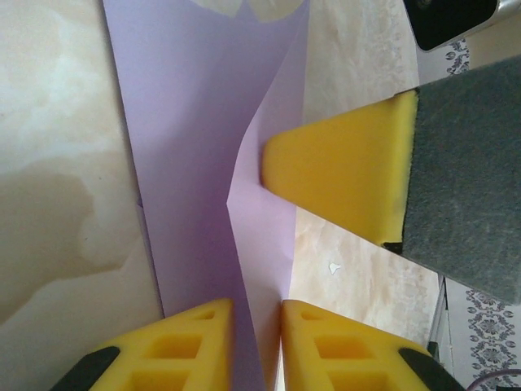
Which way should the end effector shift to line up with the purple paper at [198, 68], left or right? left
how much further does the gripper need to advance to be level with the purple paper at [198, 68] 4.4 cm
